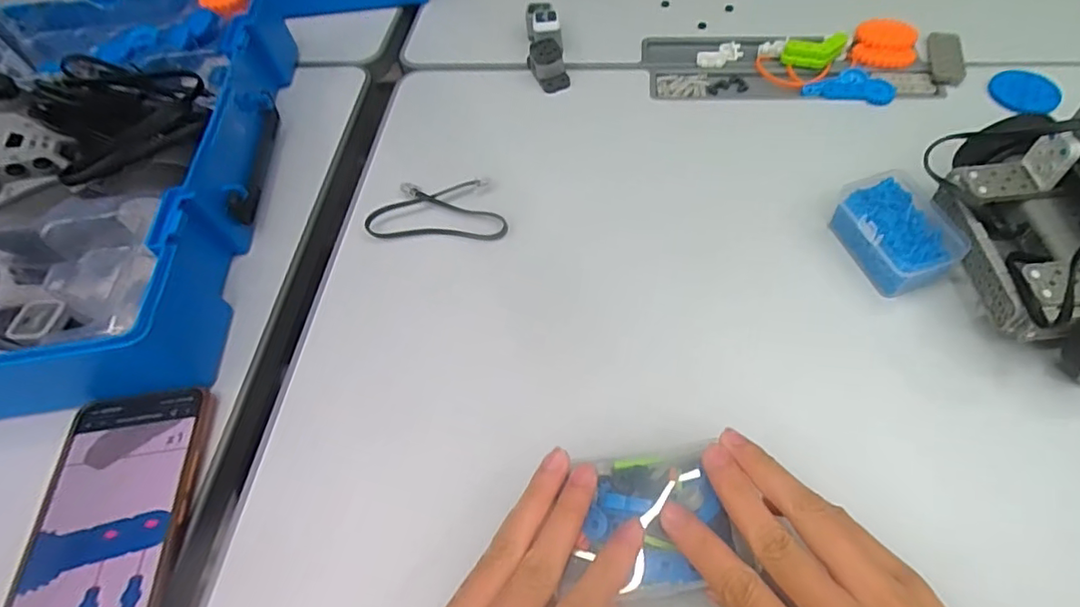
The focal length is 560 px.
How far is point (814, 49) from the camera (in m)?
0.474
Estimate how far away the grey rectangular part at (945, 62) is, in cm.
47.7
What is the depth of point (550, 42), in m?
0.476
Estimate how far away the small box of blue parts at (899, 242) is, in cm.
37.0
